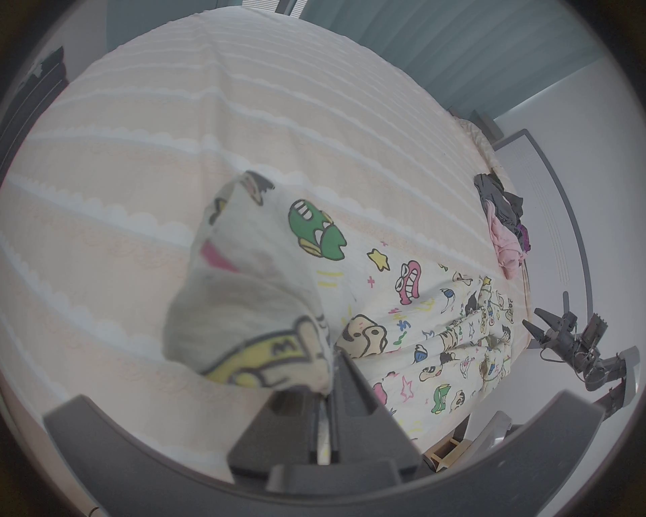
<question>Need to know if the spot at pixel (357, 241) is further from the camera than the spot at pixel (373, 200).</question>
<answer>No</answer>
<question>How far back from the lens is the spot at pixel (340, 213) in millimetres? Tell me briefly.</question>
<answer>155 mm.</answer>
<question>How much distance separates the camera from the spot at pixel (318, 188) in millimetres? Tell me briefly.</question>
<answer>151 mm from the camera.</answer>
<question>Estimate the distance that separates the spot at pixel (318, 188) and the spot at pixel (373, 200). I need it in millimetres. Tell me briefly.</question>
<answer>That's roughly 65 mm.</answer>
